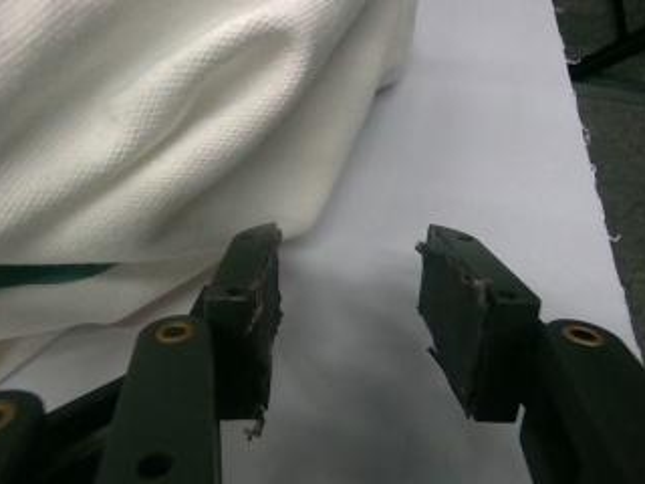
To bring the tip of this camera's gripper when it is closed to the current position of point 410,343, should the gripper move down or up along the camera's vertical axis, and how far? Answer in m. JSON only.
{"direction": "down", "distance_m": 0.022}

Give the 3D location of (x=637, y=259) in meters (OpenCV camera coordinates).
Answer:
(0.641, 0.035, 0.907)

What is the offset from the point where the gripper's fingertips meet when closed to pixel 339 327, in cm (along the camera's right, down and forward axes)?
(0.0, 1.8, 1.1)

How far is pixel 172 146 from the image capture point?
8.5cm

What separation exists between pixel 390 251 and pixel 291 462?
0.220 feet

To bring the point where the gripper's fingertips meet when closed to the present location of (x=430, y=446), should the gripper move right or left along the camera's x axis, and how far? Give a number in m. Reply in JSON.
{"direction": "right", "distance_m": 0.021}

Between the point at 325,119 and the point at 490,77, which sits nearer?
the point at 325,119

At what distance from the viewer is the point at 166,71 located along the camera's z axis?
0.249 feet

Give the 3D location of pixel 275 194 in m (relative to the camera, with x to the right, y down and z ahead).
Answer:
(-0.013, -0.013, 0.120)

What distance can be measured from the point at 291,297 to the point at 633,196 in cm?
112.6

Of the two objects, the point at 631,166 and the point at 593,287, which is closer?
the point at 593,287

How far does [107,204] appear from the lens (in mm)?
82

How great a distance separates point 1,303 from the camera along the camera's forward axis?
9.1 centimetres

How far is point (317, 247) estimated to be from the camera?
139mm

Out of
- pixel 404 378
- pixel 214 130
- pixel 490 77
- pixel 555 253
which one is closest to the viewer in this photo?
pixel 214 130

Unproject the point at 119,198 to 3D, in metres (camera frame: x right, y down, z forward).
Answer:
(-0.039, -0.008, 0.083)

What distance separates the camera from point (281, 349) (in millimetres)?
120

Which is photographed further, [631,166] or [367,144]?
[631,166]

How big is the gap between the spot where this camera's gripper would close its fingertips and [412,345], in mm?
31

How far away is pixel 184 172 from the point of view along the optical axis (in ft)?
0.281

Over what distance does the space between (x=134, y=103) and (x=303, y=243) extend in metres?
0.074

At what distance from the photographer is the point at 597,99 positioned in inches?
46.58

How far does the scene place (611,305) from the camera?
5.09 inches

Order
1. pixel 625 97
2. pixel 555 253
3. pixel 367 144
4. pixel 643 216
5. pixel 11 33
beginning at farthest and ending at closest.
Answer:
pixel 625 97, pixel 643 216, pixel 367 144, pixel 555 253, pixel 11 33

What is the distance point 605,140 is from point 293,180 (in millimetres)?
1226

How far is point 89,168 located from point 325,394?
0.253 feet

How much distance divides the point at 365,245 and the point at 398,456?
2.41 inches
